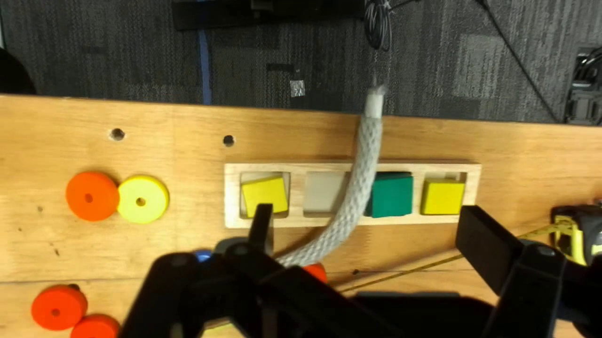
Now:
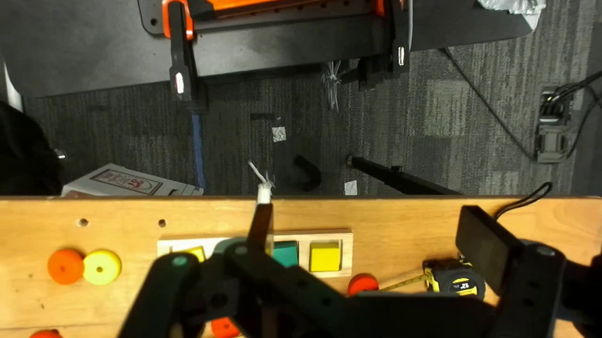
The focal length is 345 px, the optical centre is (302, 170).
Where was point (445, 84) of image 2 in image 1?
[479, 39]
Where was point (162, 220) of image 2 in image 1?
[228, 137]
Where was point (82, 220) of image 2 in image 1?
[114, 131]
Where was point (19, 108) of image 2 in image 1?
[1, 44]
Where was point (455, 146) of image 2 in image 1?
[483, 109]
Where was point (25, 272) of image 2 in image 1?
[32, 203]
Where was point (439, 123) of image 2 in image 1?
[470, 83]
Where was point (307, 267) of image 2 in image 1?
[417, 210]
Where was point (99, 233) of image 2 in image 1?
[140, 150]
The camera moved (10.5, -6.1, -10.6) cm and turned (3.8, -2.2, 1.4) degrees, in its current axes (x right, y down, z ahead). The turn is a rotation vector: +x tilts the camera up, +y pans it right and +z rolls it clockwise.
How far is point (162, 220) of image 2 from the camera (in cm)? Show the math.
In image 1: (228, 137)
Lens distortion: small
Corrected for the turn = (228, 137) rotated by (-3.8, 2.2, -1.4) degrees = (242, 162)
Shift in x = 242 - 162 = 80 px
Pixels from centre = 242 - 302 = -60 px
Depth = (focal length * move right - pixels from centre * move ahead) / shift = (345 * 10.5 - (-60) * (-10.6)) / 80 = (3622.5 - 636) / 80 = 2986.5 / 80 = 37.3 cm
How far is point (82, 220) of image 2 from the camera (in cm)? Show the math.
In image 1: (114, 131)
Lens distortion: small
Corrected for the turn = (114, 131) rotated by (-3.8, 2.2, -1.4) degrees = (131, 159)
Shift in y = 159 - 220 = -61 px
Pixels from centre = 159 - 170 = -11 px
Depth = (focal length * move down - pixels from centre * move ahead) / shift = (345 * (-6.1) - (-11) * (-10.6)) / (-61) = (-2104.5 - 116.6) / (-61) = -2221.1 / (-61) = 36.4 cm
